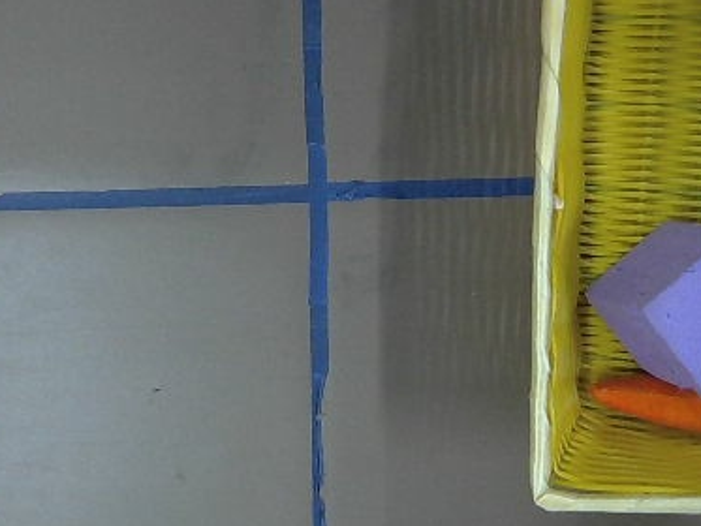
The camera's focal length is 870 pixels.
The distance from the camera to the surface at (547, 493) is 42 centimetres.
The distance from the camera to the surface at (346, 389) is 49 centimetres.
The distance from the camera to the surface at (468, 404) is 49 centimetres.
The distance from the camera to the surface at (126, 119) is 46 centimetres.
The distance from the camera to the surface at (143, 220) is 47 centimetres.
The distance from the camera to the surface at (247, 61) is 46 centimetres.
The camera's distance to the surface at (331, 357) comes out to 48 centimetres.
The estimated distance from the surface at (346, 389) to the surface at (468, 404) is 7 centimetres.
